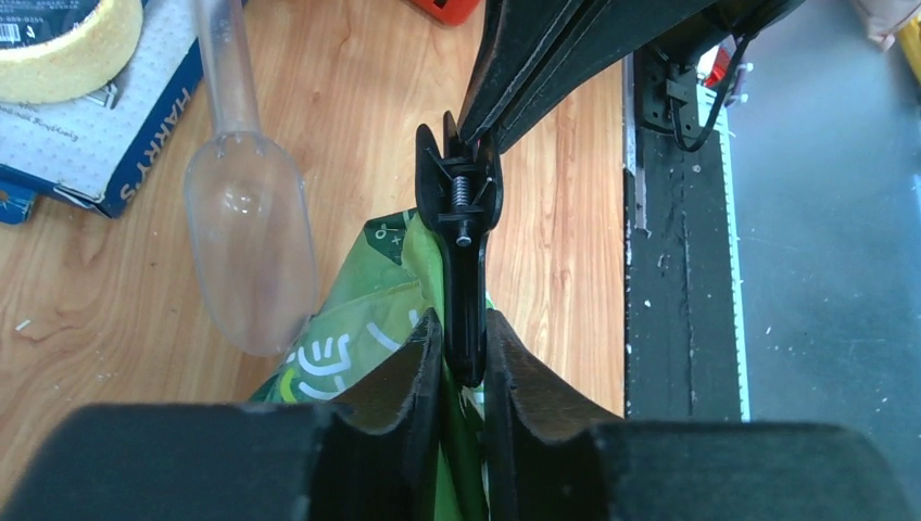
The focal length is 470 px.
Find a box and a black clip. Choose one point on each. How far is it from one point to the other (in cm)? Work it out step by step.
Box: at (81, 145), depth ≈ 23.2 cm
Black clip: at (458, 178), depth ≈ 12.9 cm
Difference in the image plane ≈ 19.4 cm
Depth difference = 23.2 - 12.9 = 10.3 cm
Straight-line distance = sqrt(difference in the image plane^2 + depth difference^2) = sqrt(19.4^2 + 10.3^2) = 22.0 cm
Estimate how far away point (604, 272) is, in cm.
38.1
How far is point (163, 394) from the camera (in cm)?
24.9
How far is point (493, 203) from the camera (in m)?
0.125
